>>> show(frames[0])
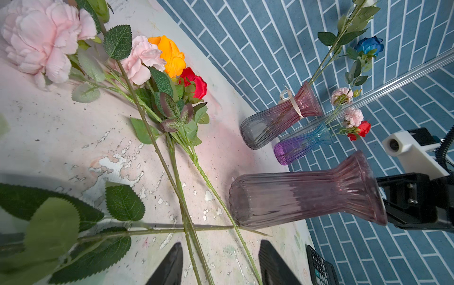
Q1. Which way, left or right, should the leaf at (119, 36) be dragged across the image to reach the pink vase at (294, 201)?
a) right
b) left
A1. a

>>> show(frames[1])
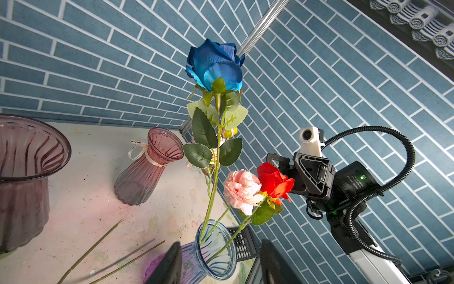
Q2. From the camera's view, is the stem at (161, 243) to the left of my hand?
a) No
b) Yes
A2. b

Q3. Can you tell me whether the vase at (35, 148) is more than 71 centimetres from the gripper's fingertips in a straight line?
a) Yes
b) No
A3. b

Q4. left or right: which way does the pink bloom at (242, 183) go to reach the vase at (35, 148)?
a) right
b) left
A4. b

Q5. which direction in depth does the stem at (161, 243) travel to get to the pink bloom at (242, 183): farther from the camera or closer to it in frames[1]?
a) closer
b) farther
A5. a

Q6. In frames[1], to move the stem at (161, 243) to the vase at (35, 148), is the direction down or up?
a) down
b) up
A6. b

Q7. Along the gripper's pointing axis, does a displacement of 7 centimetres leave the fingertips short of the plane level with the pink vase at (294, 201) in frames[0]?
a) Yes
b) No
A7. a

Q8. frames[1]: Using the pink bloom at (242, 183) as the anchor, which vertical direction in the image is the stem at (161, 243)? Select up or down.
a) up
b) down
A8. b

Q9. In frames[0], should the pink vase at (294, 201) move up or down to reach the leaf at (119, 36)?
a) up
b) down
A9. a

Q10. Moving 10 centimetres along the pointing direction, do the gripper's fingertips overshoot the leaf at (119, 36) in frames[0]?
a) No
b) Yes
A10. a

